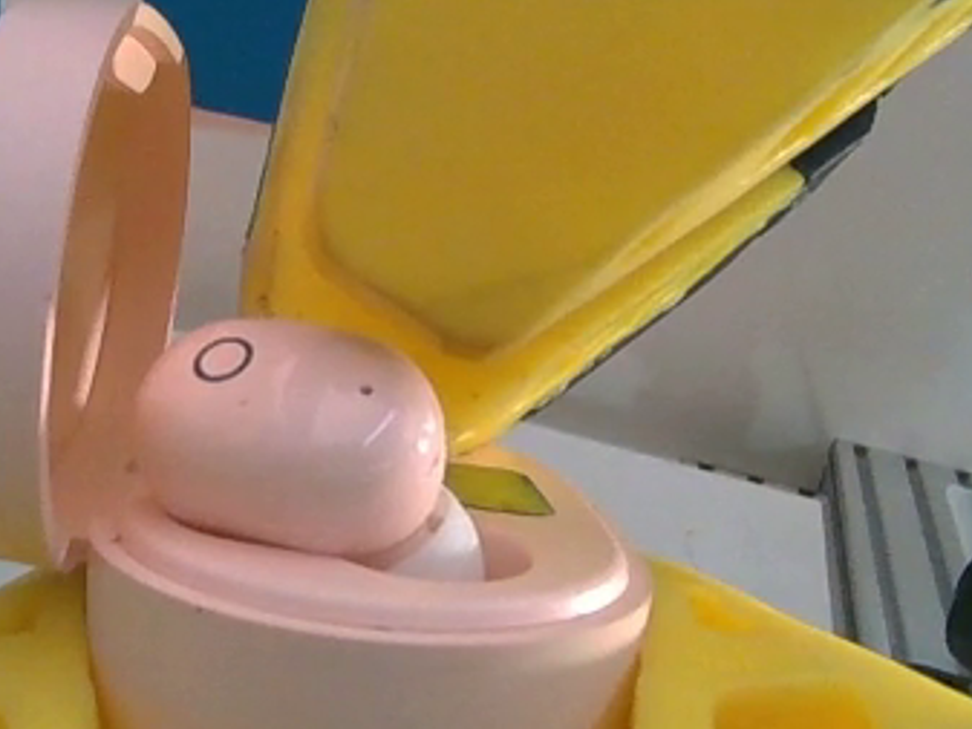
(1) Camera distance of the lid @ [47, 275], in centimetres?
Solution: 7.3 centimetres.
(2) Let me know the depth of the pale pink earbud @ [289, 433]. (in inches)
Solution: 3.0 inches.
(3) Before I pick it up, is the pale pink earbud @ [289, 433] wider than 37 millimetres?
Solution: No.
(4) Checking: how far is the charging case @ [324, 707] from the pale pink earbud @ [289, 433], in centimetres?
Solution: 1.7 centimetres.
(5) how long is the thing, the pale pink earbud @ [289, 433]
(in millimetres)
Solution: 21 millimetres.
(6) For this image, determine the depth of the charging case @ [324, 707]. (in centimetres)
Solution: 6.9 centimetres.
